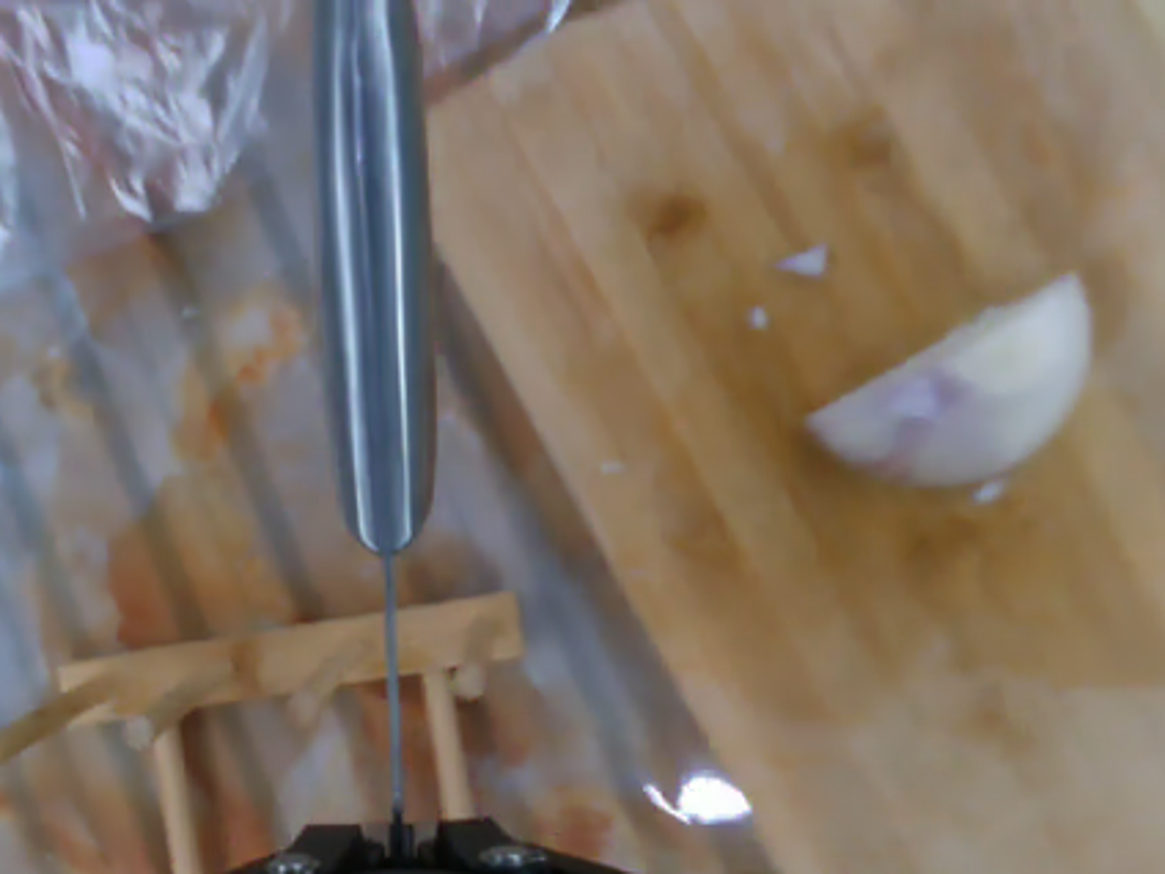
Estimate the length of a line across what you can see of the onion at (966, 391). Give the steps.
Real size ≈ 4.3 cm
Opposite edges: (939, 345), (1011, 466)
Size in the image = √((1011 - 939)² + (466 - 345)²) = 141 px
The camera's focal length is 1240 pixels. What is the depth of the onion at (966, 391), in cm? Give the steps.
Distance = focal length × real size / size in the image = 1240 × 4.3 / 141 = 37.8 cm
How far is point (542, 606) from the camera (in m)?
0.42
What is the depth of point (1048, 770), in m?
0.39
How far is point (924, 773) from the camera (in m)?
0.40
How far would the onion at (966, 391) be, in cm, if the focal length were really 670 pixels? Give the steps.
Distance = focal length × real size / size in the image = 670 × 4.3 / 141 = 20.4 cm
